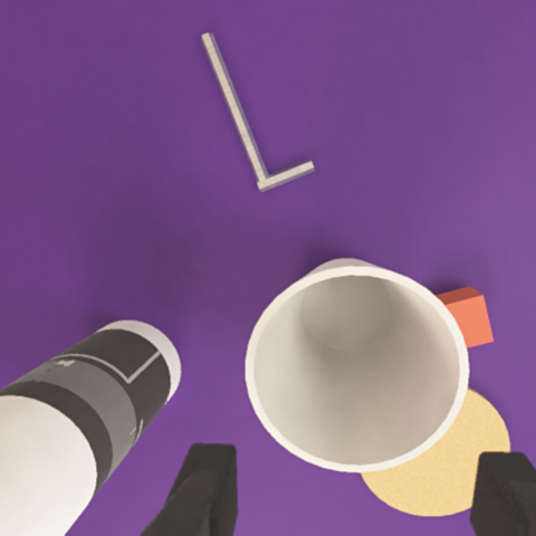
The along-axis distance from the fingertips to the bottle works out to 4.3 centimeters.
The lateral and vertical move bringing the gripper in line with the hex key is 4.7 centimeters left and 9.4 centimeters up.
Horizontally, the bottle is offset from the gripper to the left.
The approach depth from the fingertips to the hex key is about 14.3 centimeters.
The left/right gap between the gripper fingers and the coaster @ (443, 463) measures 7.2 centimeters right.
